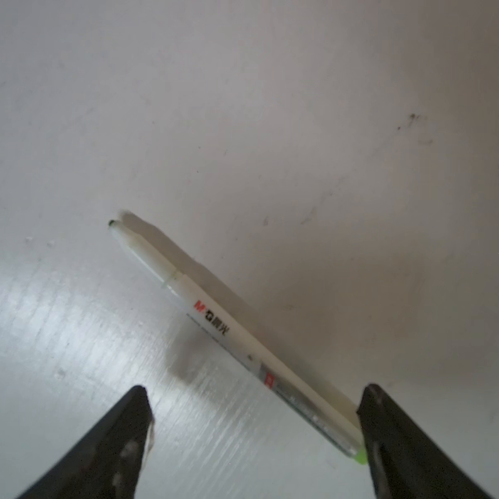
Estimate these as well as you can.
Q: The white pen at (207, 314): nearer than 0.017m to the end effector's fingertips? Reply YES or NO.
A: NO
